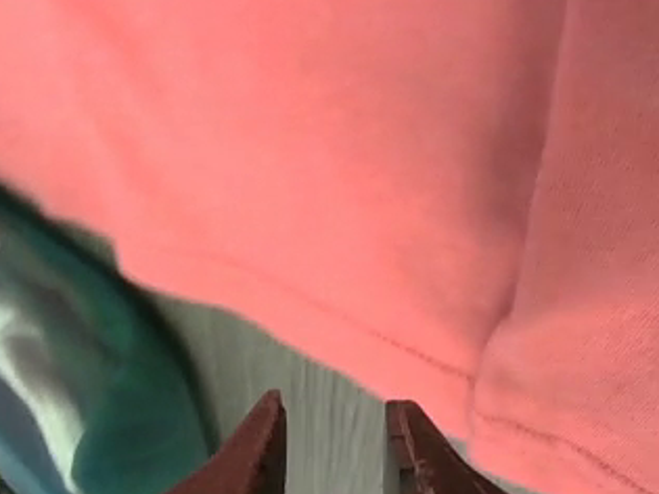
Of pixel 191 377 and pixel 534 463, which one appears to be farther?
pixel 191 377

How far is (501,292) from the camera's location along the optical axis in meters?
0.172

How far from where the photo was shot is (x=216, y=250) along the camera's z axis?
23.8 centimetres

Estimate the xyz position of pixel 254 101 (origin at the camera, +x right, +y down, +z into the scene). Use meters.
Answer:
(-0.017, -0.032, 0.188)

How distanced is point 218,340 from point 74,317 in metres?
0.052

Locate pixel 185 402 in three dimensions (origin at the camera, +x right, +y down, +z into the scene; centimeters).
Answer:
(-5.3, 5.7, 30.0)

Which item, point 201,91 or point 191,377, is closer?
point 201,91

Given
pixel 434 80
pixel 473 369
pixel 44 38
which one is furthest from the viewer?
pixel 44 38

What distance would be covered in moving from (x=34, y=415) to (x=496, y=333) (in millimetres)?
176

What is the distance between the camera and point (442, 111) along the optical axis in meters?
0.154

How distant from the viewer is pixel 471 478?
0.328 feet

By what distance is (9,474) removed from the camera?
229 millimetres

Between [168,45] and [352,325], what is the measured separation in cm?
8.3

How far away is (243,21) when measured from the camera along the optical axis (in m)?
0.175

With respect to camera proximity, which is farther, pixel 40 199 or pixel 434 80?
pixel 40 199

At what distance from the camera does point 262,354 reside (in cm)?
26.8

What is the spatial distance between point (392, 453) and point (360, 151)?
0.079 meters

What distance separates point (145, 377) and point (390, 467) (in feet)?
0.614

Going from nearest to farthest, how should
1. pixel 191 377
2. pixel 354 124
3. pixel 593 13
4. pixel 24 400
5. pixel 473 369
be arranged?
pixel 593 13 < pixel 354 124 < pixel 473 369 < pixel 24 400 < pixel 191 377

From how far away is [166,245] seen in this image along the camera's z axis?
243 millimetres

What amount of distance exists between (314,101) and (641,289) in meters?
0.077

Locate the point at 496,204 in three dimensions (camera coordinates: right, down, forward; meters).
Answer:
(0.032, -0.008, 0.158)

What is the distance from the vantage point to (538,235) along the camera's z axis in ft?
0.490
